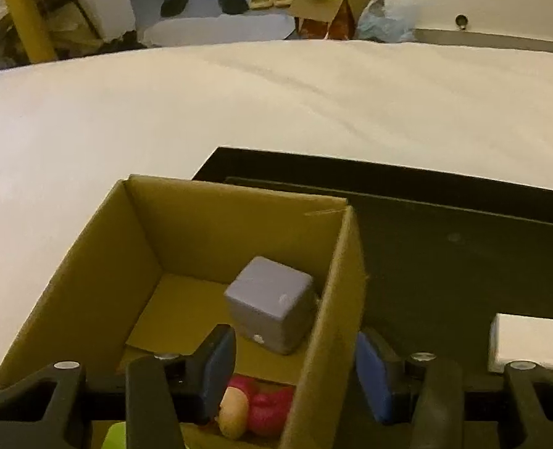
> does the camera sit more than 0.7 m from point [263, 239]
No
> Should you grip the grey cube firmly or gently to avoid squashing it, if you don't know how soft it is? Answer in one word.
Gently
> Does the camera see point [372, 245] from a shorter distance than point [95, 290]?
No
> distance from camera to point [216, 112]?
0.511 m
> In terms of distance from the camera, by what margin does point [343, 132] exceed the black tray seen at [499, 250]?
0.128 m
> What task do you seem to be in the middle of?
Sorting objects with a box
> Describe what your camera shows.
Your gripper's dark fingers are over an open cardboard box holding a grey cube and some red, tan and green objects, beside a black surface with a white block on it, all on a pale cloth.
